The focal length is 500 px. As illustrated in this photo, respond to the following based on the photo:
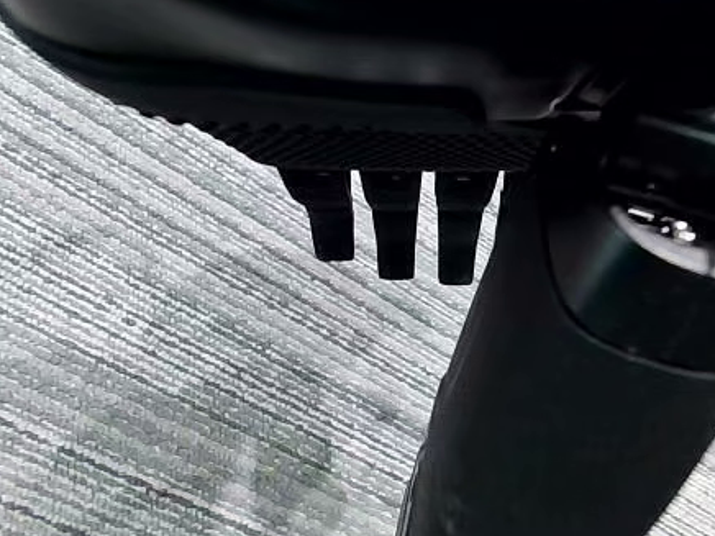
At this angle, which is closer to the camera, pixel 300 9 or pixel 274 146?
pixel 300 9

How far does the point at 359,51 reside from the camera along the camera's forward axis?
0.05 meters

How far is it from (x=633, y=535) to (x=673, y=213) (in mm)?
42

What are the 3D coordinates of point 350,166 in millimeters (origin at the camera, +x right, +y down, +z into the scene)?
(-1, -18, 90)

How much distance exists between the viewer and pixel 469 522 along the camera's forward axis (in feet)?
0.21

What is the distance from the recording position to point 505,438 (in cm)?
5.8

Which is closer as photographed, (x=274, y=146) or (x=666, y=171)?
(x=666, y=171)

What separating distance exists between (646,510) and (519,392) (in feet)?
0.08

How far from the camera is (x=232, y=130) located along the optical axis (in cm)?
7.4

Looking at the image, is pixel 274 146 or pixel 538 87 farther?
pixel 274 146

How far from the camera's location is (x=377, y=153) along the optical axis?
80 millimetres

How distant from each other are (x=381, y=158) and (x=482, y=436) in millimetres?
46

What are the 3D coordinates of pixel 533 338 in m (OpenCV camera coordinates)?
(0.019, 0.008, 0.053)

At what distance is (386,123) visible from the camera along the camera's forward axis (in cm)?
6.5

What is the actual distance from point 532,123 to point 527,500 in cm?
4.7

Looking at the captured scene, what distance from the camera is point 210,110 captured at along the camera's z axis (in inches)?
2.61

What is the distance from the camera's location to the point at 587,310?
48mm

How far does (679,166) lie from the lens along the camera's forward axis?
0.05m

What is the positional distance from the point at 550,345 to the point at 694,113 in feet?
0.10

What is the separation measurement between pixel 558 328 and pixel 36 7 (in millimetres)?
62

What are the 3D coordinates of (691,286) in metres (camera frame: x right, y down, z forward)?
(0.032, 0.002, 0.043)
